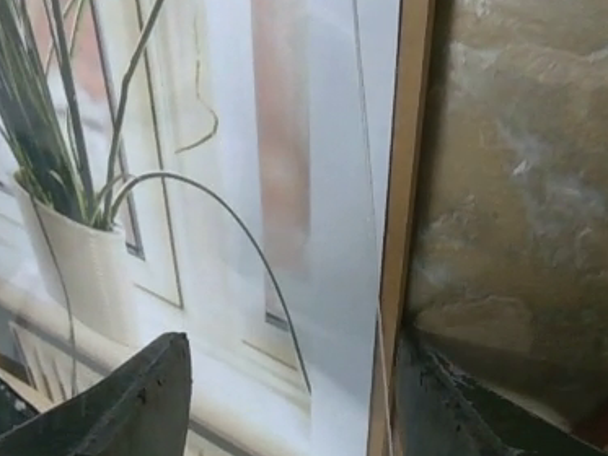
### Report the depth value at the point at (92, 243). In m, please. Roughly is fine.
~0.20 m.

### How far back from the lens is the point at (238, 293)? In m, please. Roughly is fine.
~0.18 m.

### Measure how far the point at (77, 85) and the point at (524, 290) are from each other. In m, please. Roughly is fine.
~0.11 m.

